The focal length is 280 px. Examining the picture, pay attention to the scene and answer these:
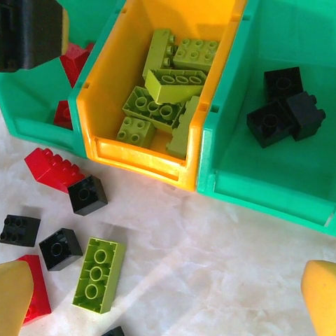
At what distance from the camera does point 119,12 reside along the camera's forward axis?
0.277 meters

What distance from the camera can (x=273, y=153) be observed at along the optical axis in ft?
0.873

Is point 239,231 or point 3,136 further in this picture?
point 3,136

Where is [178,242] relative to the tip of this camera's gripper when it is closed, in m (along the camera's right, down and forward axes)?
(0.011, 0.036, 0.174)

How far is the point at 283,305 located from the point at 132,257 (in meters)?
0.142

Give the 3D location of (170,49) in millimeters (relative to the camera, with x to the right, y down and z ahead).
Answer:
(3, -131, 305)

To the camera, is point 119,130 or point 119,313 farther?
point 119,130

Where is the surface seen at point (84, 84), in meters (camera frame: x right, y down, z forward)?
(-0.078, -0.078, 0.257)

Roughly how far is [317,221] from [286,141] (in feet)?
0.288

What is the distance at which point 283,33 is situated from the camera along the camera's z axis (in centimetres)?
26.2

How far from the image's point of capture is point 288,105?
0.801 feet

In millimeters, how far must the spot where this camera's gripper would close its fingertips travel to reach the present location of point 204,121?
141

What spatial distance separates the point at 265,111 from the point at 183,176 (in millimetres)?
101

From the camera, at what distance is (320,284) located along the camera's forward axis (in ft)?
0.277

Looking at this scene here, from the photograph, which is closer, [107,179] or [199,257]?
[199,257]

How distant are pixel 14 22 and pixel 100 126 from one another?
11.5 centimetres

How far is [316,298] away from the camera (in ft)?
0.283

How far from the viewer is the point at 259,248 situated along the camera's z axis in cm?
24.6

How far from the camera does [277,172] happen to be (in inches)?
10.21

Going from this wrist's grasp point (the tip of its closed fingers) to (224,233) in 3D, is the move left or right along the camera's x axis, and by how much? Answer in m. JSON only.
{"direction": "right", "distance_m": 0.053}

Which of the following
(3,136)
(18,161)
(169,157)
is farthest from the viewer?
(3,136)

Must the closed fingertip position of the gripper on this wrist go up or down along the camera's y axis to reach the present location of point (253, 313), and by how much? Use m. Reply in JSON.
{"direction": "down", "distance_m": 0.087}

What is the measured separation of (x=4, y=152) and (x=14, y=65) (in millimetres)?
214

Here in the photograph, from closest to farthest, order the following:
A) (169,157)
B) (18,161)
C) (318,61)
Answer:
(169,157)
(318,61)
(18,161)

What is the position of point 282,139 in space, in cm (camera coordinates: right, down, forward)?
(11.1, -2.8, 26.8)

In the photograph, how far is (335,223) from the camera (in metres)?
0.201

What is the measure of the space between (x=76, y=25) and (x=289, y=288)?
15.40 inches
